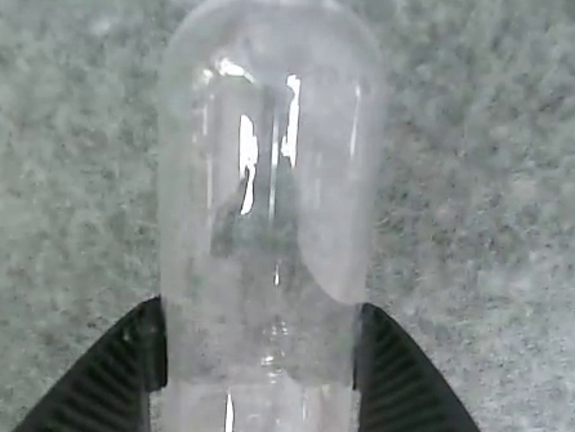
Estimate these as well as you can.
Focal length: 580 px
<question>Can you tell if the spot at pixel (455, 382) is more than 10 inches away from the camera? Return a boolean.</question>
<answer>False</answer>
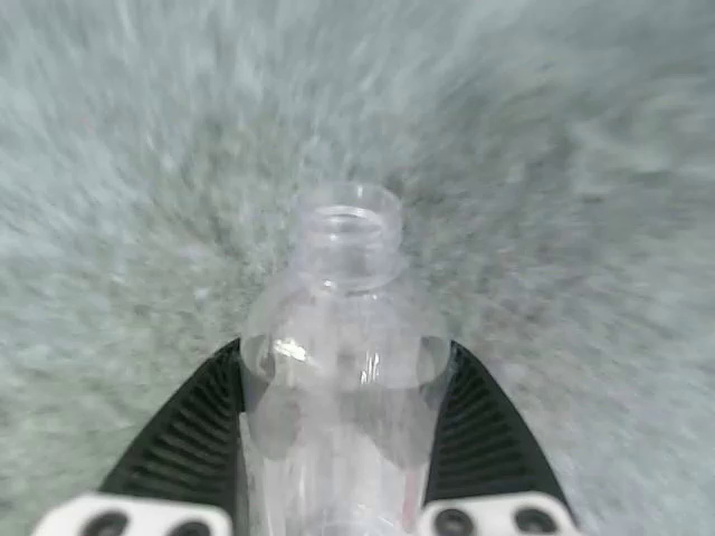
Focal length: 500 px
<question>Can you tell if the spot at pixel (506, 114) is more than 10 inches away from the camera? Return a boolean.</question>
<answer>False</answer>
